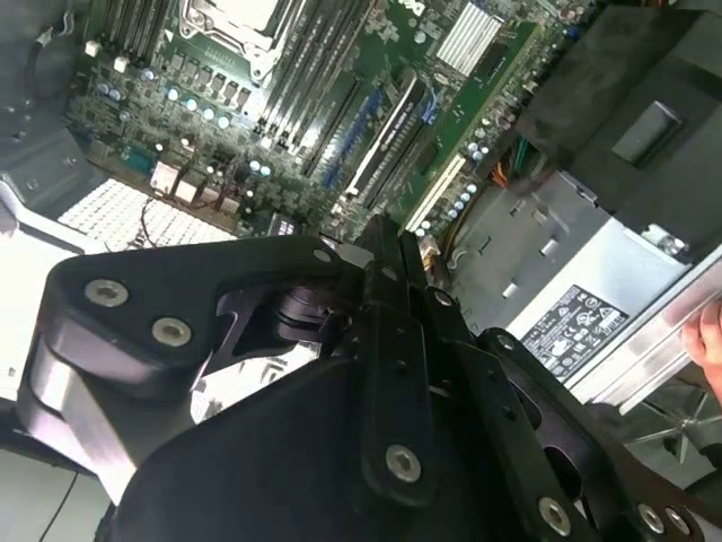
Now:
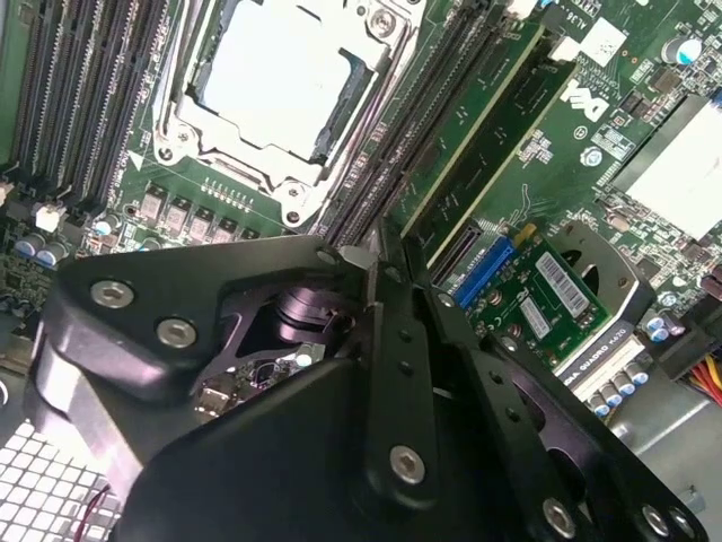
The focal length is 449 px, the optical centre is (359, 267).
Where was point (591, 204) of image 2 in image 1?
[425, 68]
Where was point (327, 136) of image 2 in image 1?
[274, 20]
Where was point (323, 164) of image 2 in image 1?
[272, 37]
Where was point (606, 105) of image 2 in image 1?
[424, 6]
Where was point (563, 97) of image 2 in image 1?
[400, 2]
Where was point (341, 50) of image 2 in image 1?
out of view
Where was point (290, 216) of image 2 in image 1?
[255, 72]
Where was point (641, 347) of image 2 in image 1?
[463, 160]
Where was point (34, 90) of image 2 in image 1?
out of view
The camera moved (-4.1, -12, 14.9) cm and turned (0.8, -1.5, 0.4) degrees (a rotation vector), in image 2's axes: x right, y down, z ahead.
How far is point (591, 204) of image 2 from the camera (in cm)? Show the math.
In image 1: (425, 68)
Lens distortion: small
Corrected for the turn = (425, 68) rotated by (-0.8, 1.5, -0.4) degrees = (435, 74)
Shift in x = 435 - 591 = -156 px
Pixels from centre = 435 - 359 = 76 px
Depth = (focal length · move right - pixels from centre · move ahead) / shift = (449 · (-4.1) - 76 · 14.9) / (-156) = (-1840.9 - 1132.4) / (-156) = -2973.3 / (-156) = 19.1 cm
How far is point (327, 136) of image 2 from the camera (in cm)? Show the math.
In image 1: (274, 20)
Lens distortion: small
Corrected for the turn = (274, 20) rotated by (-0.8, 1.5, -0.4) degrees = (285, 30)
Shift in y = 30 - 136 = -106 px
Pixels from centre = 30 - 267 = -237 px
Depth = (focal length · move down - pixels from centre · move ahead) / shift = (449 · (-12) - (-237) · 14.9) / (-106) = (-5388 - (-3531.3)) / (-106) = -1856.7 / (-106) = 17.5 cm
